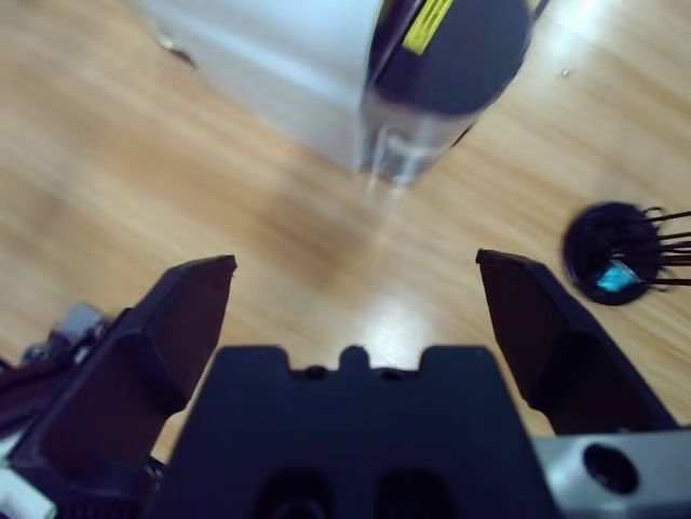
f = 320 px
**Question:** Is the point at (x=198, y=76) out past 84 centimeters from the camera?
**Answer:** nope

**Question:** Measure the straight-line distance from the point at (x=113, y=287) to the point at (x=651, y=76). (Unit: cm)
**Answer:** ~63.9 centimeters

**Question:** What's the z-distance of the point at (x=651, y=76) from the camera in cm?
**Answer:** ~34.4 centimeters

